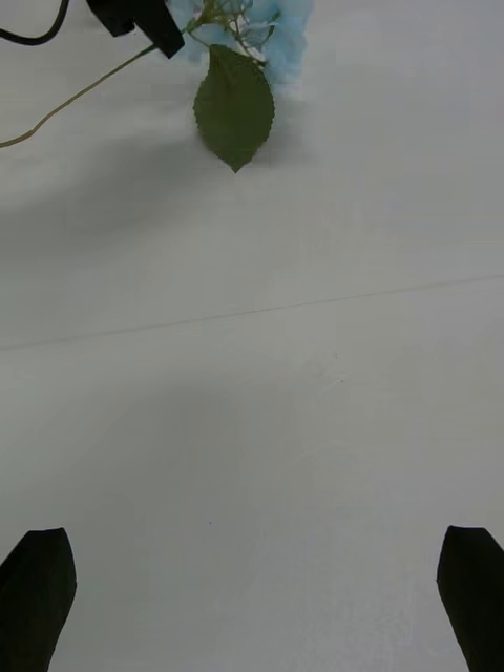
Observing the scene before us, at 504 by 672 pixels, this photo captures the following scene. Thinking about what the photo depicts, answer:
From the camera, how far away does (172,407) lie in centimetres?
32.9

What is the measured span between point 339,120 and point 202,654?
1.578 feet

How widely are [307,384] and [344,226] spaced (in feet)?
0.509

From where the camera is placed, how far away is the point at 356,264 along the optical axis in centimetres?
36.3

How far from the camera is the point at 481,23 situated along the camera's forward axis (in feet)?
1.528

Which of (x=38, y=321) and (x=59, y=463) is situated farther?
(x=38, y=321)

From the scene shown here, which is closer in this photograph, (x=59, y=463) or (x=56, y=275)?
(x=59, y=463)

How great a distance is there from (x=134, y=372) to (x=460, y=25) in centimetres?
52.7

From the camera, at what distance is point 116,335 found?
0.357 m

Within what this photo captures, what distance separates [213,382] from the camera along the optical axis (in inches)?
13.14

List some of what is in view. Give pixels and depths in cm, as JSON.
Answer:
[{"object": "blue flower", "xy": [269, 21], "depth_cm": 38.6}]

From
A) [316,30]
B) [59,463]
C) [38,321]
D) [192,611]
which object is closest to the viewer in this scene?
[192,611]

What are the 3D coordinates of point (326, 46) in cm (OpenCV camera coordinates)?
(9.2, -33.7, 47.3)

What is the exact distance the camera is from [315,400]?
322 mm

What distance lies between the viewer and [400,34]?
1.545ft

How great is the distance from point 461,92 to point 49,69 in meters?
0.477

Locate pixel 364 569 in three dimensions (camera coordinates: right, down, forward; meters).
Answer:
(0.080, 0.157, 0.276)

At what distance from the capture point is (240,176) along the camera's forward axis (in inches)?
16.19
